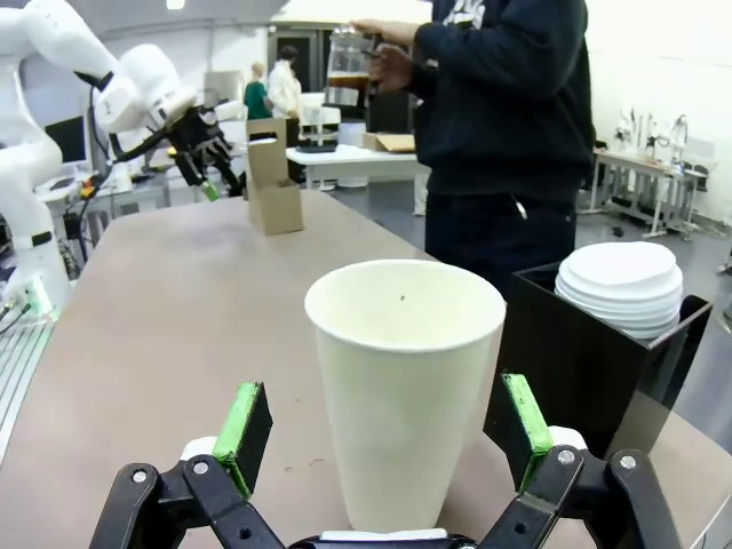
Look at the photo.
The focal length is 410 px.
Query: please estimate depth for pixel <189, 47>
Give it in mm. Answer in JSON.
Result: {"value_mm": 5291}
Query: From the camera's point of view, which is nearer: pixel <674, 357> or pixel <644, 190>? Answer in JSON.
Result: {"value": "pixel <674, 357>"}
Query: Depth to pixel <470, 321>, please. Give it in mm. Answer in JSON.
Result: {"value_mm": 203}
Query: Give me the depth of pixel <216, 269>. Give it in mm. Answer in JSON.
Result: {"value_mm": 647}
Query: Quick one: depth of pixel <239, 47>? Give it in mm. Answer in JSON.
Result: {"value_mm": 5643}
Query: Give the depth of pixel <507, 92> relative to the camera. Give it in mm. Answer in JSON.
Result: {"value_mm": 536}
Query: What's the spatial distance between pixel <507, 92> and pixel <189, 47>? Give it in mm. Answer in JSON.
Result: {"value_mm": 6517}
